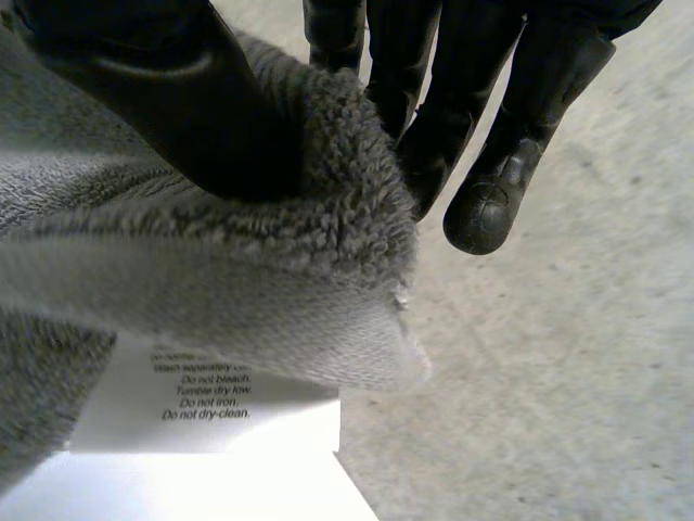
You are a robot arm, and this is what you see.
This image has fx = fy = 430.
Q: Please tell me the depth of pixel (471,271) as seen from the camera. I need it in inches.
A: 24.7 inches.
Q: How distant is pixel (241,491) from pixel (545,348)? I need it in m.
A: 0.446 metres.
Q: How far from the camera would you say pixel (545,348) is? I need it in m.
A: 0.601 metres.
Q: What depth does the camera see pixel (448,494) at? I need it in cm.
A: 65.0 centimetres.
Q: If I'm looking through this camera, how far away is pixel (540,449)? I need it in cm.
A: 60.9 centimetres.
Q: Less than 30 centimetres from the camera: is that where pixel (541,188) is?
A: Nope.
